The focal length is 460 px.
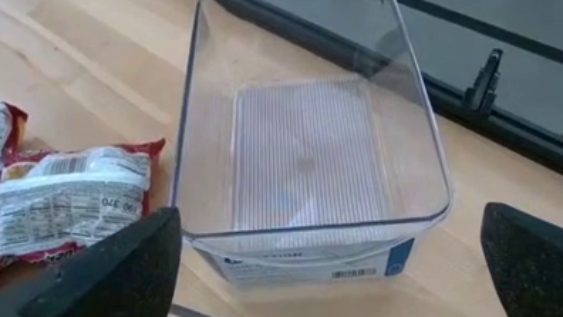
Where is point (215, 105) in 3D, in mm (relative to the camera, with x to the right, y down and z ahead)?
(-57, -45, 400)

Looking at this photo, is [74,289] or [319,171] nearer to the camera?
[74,289]

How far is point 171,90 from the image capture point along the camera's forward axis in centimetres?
45.6

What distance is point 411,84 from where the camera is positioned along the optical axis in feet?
1.008

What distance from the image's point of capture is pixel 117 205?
335 millimetres

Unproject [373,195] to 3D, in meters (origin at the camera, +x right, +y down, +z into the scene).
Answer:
(0.072, 0.029, 0.361)

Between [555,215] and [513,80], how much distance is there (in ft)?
4.704

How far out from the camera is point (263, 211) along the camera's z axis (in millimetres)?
362

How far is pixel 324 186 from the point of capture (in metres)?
0.370

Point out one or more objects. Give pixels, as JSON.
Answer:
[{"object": "clear rectangular plastic tub", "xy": [313, 138]}]

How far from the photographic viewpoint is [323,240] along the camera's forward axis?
246mm

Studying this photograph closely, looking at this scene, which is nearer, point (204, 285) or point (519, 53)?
point (204, 285)

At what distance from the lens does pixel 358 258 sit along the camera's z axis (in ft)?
0.874

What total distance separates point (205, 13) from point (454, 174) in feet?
0.787

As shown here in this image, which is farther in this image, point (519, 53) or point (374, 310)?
point (519, 53)

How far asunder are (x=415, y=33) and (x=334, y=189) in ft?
5.270

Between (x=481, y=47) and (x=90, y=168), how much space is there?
168.6cm

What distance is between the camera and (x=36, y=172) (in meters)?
0.355
